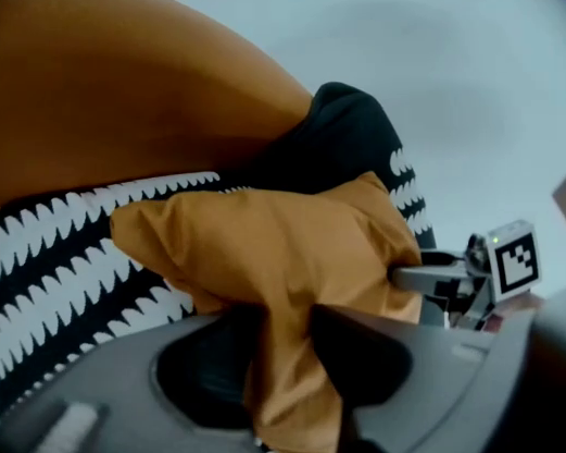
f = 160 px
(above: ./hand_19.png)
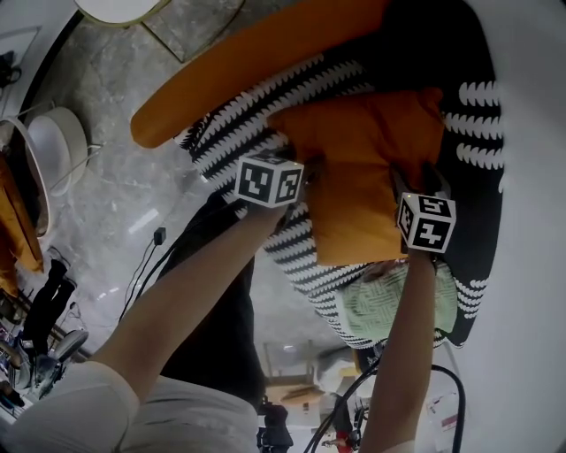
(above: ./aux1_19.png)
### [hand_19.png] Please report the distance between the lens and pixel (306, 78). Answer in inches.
approx. 13.6 in

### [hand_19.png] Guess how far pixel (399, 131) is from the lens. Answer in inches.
approx. 12.3 in

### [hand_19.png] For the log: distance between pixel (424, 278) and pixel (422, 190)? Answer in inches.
approx. 11.8 in

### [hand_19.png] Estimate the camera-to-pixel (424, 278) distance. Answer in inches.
approx. 6.2 in

